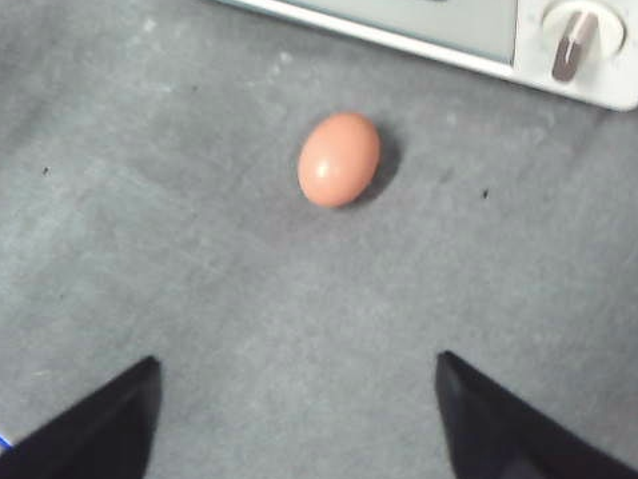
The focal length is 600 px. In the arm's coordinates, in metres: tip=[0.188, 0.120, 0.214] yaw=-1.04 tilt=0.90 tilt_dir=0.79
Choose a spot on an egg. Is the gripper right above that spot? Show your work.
Egg: at (338, 158)
Where the gripper would land: (423, 476)
Offset right in the image ≈ -0.027 m
Offset up in the image ≈ 0.158 m
Image right, in the arm's axes = (cos(yaw), sin(yaw)) = (cos(-1.04), sin(-1.04)) = (0.506, -0.862)
Image up, in the arm's axes = (-sin(yaw), cos(yaw)) = (0.862, 0.506)
Move = offset right × image right + offset up × image up = -0.027 × (0.506, -0.862) + 0.158 × (0.862, 0.506) = (0.123, 0.103) m
Target = tip + move = (0.188, 0.120) + (0.123, 0.103) = (0.311, 0.223) m
Distance to move = √(0.123² + 0.103²) = 0.160 m
Lined up (within 0.02 m)? 0.160 ≥ 0.02, so no
